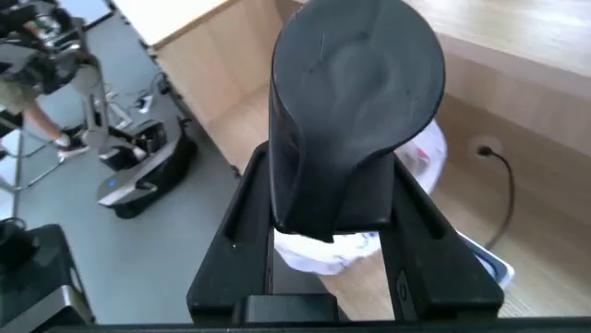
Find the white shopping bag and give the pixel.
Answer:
(333, 254)

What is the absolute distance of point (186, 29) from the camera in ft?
2.393

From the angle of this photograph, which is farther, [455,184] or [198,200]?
[198,200]

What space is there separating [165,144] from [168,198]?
30.8 cm

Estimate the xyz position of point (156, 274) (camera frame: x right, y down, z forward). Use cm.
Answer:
(-64.7, 52.7, 142.7)

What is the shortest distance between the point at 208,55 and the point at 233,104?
0.526 feet

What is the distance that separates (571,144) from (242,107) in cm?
73.2

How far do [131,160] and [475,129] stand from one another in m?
1.719

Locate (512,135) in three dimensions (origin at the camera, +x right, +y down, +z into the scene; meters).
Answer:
(0.419, -0.054, 0.568)

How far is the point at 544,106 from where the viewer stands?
495 millimetres

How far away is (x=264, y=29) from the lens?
2.707 ft

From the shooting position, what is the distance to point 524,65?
32.5cm

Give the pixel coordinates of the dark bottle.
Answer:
[355,110]

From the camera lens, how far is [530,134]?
0.547 metres

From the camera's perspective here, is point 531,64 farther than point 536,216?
No

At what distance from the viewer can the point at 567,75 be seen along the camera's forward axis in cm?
29.6

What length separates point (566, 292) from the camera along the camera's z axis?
1.291ft

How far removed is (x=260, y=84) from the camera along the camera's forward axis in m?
0.913
